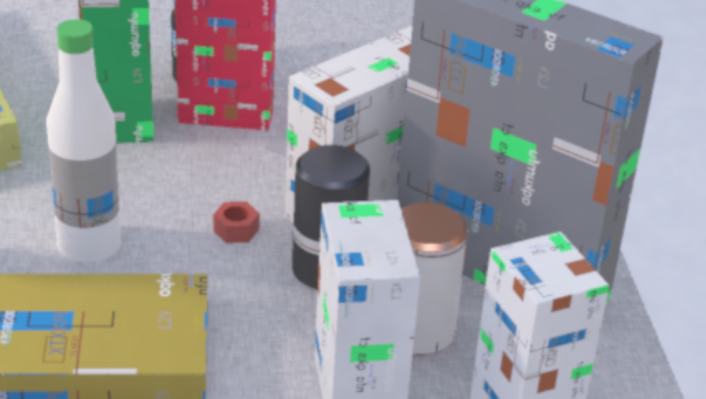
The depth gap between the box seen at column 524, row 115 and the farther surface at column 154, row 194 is 0.21 meters.
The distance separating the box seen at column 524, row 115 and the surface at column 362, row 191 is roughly 0.16 meters.
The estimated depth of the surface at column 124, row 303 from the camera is 1.29 meters.
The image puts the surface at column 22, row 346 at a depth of 1.24 meters.
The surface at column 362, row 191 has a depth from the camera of 1.31 meters.
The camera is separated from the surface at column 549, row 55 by 1.22 meters.
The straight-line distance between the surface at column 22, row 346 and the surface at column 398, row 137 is 0.40 meters.
